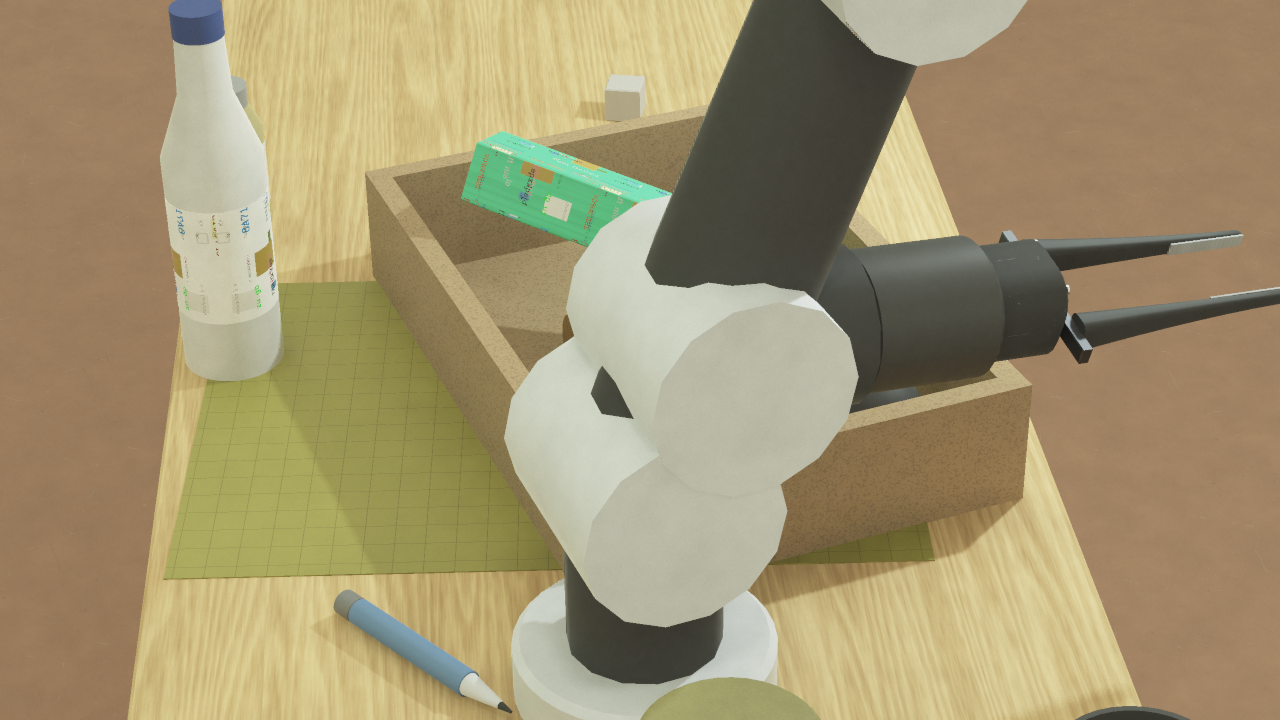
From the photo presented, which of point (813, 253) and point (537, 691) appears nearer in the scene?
point (813, 253)

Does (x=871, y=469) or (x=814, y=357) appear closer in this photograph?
(x=814, y=357)

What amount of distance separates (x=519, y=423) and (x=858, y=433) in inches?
8.48

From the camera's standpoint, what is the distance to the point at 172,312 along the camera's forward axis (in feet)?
9.803

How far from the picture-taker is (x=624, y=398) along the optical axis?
116.3 cm

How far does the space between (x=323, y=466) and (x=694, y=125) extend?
0.366 m

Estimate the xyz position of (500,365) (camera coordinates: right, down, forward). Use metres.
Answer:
(-0.077, 0.003, 1.400)

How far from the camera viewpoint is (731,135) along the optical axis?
1.117 meters

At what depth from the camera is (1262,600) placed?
8.206ft

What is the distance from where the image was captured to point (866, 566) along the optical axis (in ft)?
4.480

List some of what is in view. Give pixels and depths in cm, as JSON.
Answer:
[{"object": "bottle", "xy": [218, 209], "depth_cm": 146.5}]

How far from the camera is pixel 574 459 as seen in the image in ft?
3.837

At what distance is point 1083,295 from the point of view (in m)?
2.998

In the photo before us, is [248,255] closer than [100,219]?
Yes

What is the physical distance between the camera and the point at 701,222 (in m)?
1.131

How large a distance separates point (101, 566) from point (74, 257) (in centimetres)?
64.4

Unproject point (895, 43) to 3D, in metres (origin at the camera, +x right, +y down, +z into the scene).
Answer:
(0.108, -0.134, 1.074)

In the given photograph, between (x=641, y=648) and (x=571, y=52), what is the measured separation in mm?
786
